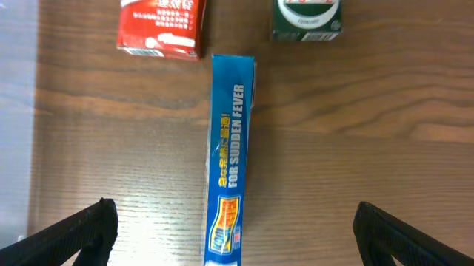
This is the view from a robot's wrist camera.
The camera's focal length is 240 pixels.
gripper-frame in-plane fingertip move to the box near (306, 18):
right: 0.063 m and up: 0.075 m
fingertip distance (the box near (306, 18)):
0.191 m
